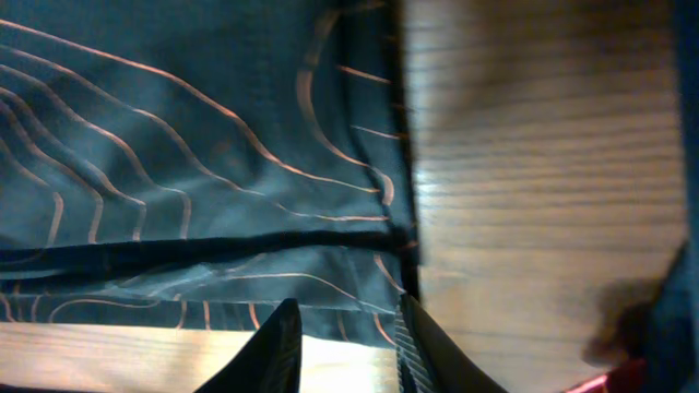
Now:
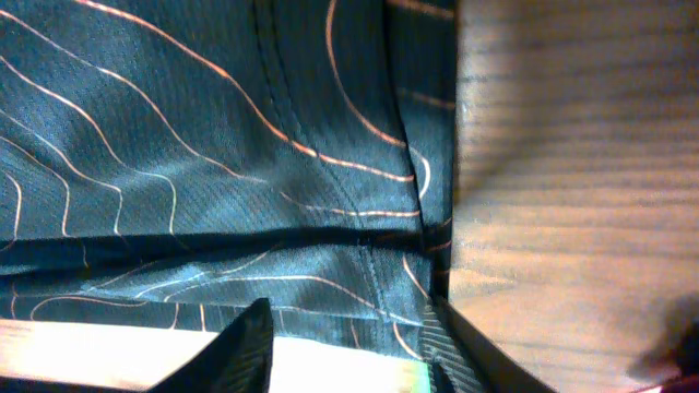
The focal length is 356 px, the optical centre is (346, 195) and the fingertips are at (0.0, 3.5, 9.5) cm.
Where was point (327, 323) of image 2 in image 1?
[317, 317]
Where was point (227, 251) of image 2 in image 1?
[231, 253]
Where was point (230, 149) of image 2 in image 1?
[236, 169]
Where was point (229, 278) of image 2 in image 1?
[233, 277]
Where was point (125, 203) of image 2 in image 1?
[147, 214]
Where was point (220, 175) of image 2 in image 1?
[227, 190]
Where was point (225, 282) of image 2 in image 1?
[229, 280]
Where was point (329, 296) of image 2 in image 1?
[317, 290]
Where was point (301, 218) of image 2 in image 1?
[293, 224]
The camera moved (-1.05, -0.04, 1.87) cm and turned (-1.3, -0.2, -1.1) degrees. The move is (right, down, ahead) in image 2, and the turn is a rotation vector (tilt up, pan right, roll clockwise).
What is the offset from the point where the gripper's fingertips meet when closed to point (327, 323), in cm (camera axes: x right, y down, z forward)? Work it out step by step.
Same point in image 1: (317, 317)
Lens distortion: small
With the camera's turn undone = (317, 317) rotated by (1.3, 0.2, 1.1) degrees = (316, 307)
Shift in y = 307 − 323 = -16 px
Pixels from centre = 307 − 195 = 112 px
Depth = (focal length × move down − pixels from centre × move ahead) ÷ shift = (356 × (-0.04) − 112 × 1.87) ÷ (-16) = (-14.24 − 209.44) ÷ (-16) = -223.68 ÷ (-16) = 14.0 cm
Right of the camera = (x − centre x) × depth ÷ focal length = (327 − 346) × 14.0 ÷ 356 = -0.7 cm
Down from the camera = (y − centre y) × depth ÷ focal length = (323 − 195) × 14.0 ÷ 356 = 5.0 cm
From the fingertips = (right, down, depth) − fingertips = (-0.7, 5.0, 14.0) − (0.0, 3.5, 9.5) = (-0.7, 1.5, 4.5) cm
If I closed now, would that point be between the fingertips? no
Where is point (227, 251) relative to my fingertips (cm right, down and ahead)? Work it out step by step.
Same point in image 1: (231, 253)
Lens distortion: small
With the camera's turn undone = (231, 253) rotated by (1.3, 0.2, 1.1) degrees = (232, 242)
Shift in y = 242 − 251 = -9 px, too small to triangulate
Estimated depth ≈ 11.5 cm
Right of the camera = (x − centre x) × depth ÷ focal length = (227 − 346) × 11.5 ÷ 356 = -3.8 cm
Down from the camera = (y − centre y) × depth ÷ focal length = (251 − 195) × 11.5 ÷ 356 = 1.8 cm
From the fingertips = (right, down, depth) − fingertips = (-3.8, 1.8, 11.5) − (0.0, 3.5, 9.5) = (-3.8, -1.7, 2.0) cm
If I closed now, would that point be between the fingertips? no
